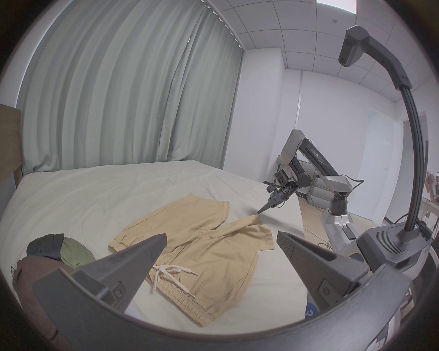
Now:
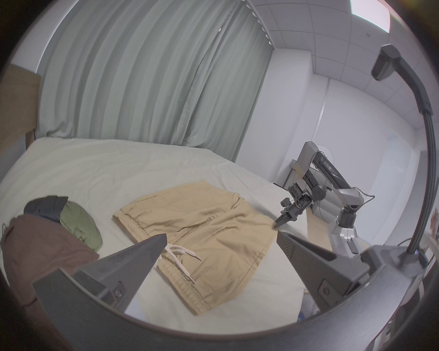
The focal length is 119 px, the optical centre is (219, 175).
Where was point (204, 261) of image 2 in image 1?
[201, 275]
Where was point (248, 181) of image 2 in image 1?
[237, 186]
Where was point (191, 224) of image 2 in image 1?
[183, 241]
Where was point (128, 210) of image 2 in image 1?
[122, 238]
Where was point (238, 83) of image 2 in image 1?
[213, 91]
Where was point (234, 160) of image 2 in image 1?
[221, 167]
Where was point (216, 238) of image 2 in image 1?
[210, 251]
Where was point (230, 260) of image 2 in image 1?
[227, 270]
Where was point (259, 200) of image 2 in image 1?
[250, 204]
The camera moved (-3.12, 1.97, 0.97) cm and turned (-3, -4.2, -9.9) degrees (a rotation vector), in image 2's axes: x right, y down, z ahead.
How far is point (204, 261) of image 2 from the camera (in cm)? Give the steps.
In image 1: (201, 275)
Lens distortion: too large to triangulate
Estimated depth ≈ 23.5 cm
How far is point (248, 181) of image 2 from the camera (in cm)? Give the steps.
In image 1: (237, 186)
Lens distortion: small
Corrected for the turn = (237, 186) rotated by (3, 4.2, 9.9) degrees = (244, 184)
Shift in x = 244 − 248 = -4 px, too small to triangulate
Estimated depth ≈ 94.8 cm
